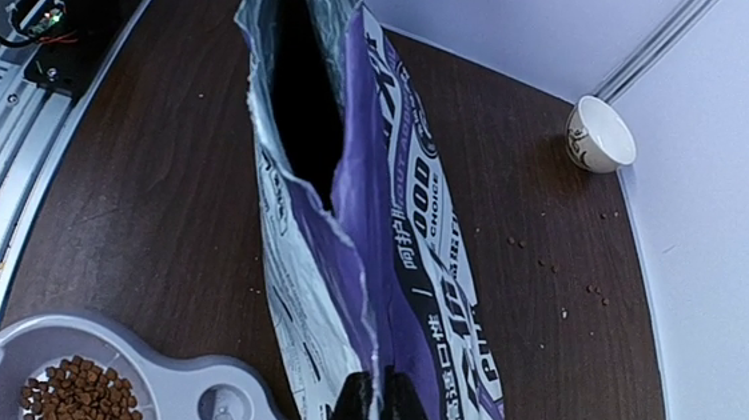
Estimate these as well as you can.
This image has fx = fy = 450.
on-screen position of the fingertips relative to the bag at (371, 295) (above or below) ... Below
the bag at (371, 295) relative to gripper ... Left by 0.002 m / up by 0.029 m / forward by 0.001 m
